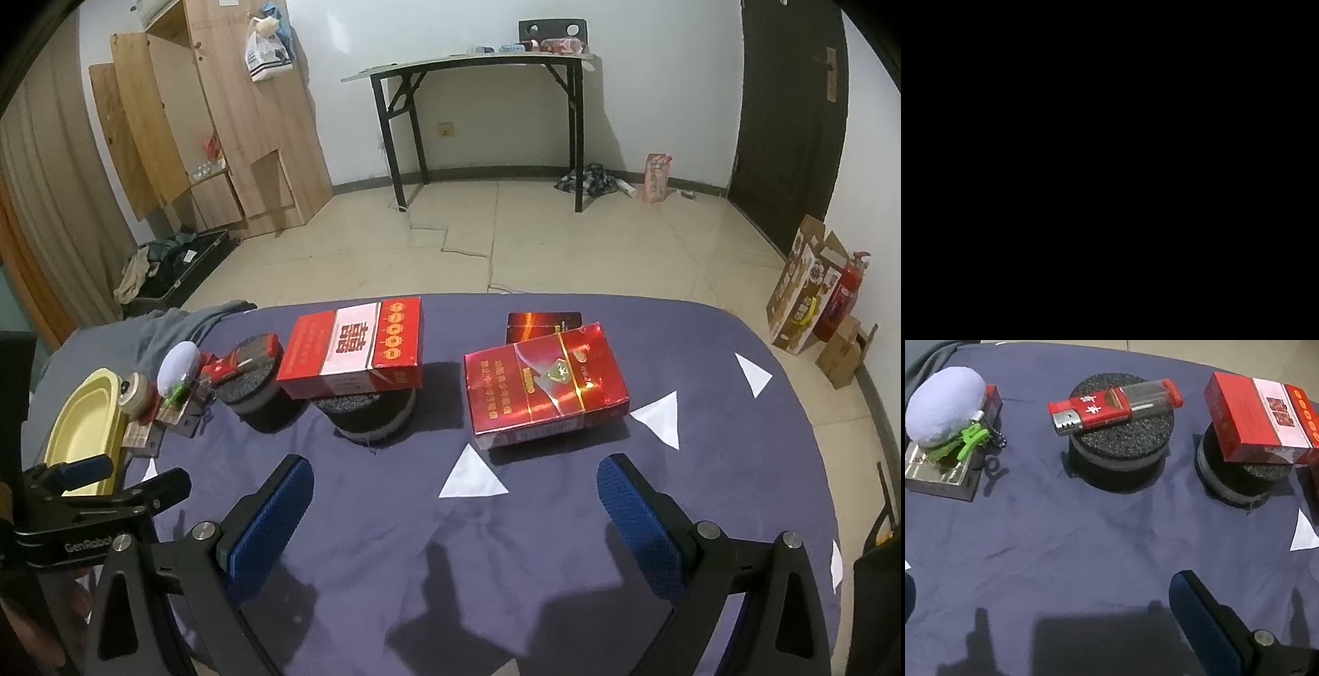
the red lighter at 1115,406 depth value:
165 millimeters
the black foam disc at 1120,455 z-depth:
169 millimeters
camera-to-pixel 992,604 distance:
172 millimeters
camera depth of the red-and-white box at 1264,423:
166 millimeters
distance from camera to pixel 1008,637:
167 millimeters
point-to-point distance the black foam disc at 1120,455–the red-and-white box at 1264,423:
96 millimeters
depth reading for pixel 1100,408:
163 millimeters
